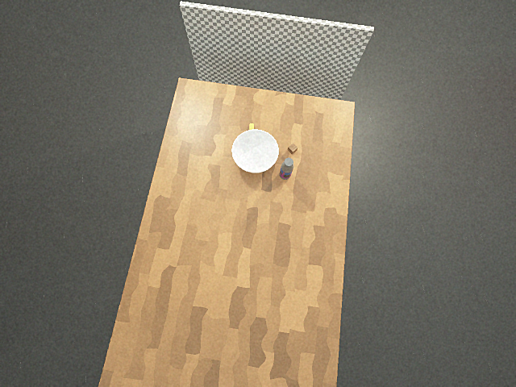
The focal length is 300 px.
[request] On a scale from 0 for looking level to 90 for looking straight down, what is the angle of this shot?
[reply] 73 degrees
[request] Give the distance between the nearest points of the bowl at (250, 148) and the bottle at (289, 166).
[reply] 26mm
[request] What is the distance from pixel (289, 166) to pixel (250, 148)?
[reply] 208mm
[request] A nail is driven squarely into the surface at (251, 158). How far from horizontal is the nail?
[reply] 89 degrees
